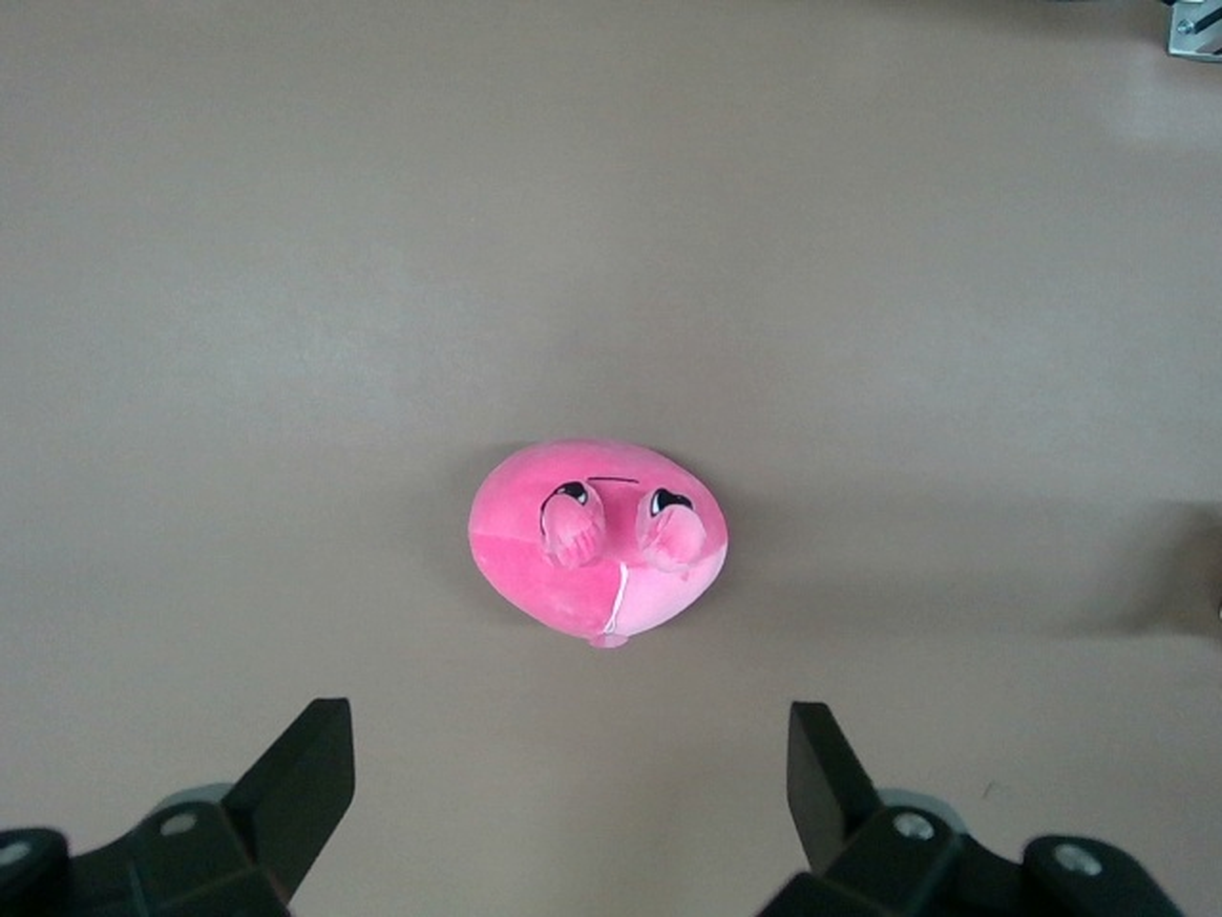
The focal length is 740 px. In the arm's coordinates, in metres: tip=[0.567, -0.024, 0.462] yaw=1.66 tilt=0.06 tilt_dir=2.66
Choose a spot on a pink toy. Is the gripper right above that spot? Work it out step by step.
Pink toy: pixel (596, 533)
Going straight down, the gripper lands at: (585, 553)
Error right in the picture: about 0.008 m
Error up in the picture: about 0.011 m
Picture right, in the arm's axes = (cos(yaw), sin(yaw)) = (cos(1.66), sin(1.66)) = (-0.089, 0.996)
Picture up, in the arm's axes = (-sin(yaw), cos(yaw)) = (-0.996, -0.089)
Move = error right * picture right + error up * picture up = 0.008 * (-0.089, 0.996) + 0.011 * (-0.996, -0.089) = (-0.012, 0.007) m
Target = tip + move = (0.567, -0.024) + (-0.012, 0.007) = (0.555, -0.017) m
Length of the move = sqrt((-0.012)^2 + 0.007^2) = 0.014 m
Lined up (within 0.02 m)? 0.014 < 0.02, so yes
